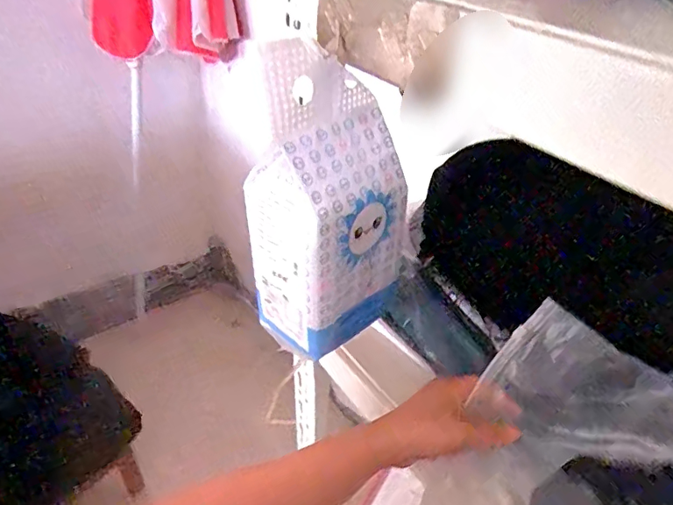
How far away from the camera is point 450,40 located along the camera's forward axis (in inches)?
16.99

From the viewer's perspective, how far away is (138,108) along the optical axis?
1.286m

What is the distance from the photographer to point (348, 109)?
0.375m

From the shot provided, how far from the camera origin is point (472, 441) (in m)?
0.410

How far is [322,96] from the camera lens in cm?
35.8

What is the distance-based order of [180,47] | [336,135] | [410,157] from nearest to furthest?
[336,135] → [410,157] → [180,47]

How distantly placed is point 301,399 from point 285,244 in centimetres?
36.4

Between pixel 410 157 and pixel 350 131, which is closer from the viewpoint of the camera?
pixel 350 131

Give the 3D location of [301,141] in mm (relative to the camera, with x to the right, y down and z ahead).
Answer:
(-25, -78, 348)

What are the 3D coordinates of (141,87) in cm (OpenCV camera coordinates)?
(-50.3, -42.6, 127.3)

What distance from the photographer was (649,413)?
16.43 inches

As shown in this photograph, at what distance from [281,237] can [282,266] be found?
0.025 meters

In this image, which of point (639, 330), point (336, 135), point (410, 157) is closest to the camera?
point (336, 135)

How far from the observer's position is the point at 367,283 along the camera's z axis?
0.429m

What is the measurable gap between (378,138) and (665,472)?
33.9 centimetres

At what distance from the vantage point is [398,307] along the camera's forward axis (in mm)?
507

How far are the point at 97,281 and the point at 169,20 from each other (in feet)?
2.105

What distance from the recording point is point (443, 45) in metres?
0.433

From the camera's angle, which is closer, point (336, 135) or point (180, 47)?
point (336, 135)

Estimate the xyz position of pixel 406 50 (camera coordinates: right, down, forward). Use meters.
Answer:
(0.042, -0.121, 0.296)

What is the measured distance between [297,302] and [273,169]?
0.111 meters

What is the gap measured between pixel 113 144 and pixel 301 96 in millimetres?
714

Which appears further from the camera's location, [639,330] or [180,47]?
[180,47]
